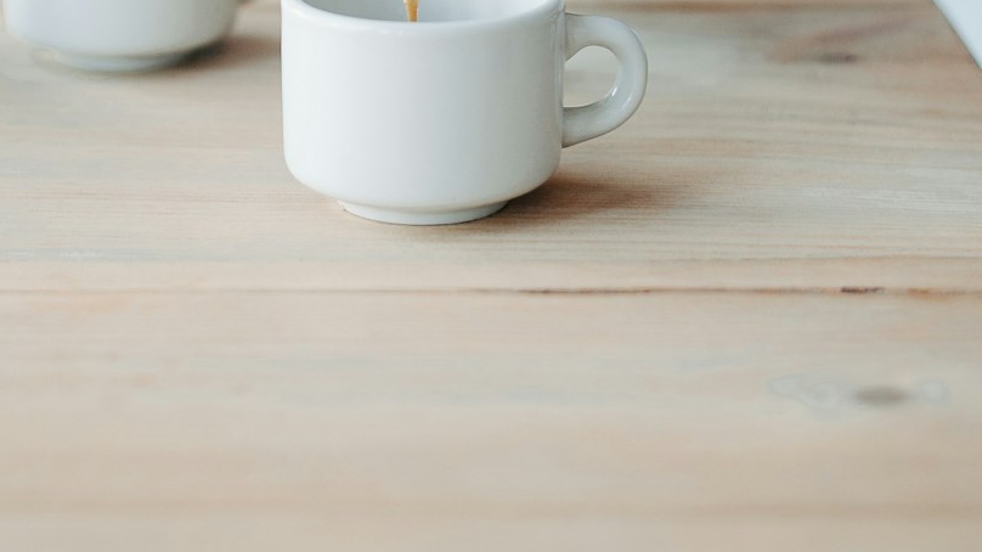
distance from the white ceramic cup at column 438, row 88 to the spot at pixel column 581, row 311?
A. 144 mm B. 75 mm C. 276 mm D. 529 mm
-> B.
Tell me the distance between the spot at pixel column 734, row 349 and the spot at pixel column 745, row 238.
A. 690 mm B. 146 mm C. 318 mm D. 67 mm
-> D.
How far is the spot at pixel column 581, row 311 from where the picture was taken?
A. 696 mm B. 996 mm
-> A.
